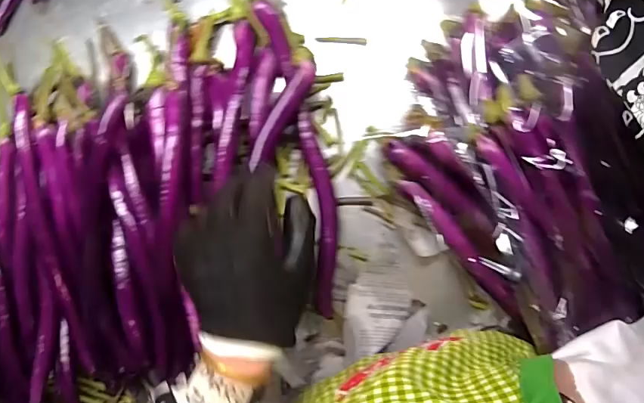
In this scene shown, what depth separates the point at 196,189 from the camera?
0.48 metres

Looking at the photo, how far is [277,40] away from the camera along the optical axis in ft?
1.54

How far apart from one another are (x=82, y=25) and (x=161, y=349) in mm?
424

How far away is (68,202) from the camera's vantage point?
0.45 m

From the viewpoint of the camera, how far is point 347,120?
507 millimetres

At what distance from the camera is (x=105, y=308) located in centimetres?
43.5

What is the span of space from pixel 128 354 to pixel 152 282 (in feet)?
0.30

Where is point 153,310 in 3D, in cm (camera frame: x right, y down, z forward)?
(-17.0, 11.2, 44.1)

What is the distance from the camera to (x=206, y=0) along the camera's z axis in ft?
1.69

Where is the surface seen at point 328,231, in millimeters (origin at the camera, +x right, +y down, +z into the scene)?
(7, 32, 484)

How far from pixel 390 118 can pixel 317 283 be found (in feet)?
0.64

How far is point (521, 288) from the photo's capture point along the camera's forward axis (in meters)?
0.41

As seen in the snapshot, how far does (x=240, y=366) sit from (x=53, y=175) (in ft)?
1.01

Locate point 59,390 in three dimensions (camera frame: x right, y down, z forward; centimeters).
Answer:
(-33.8, 25.2, 50.3)

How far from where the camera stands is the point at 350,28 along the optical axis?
50.6cm

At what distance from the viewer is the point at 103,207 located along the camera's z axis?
43.6cm
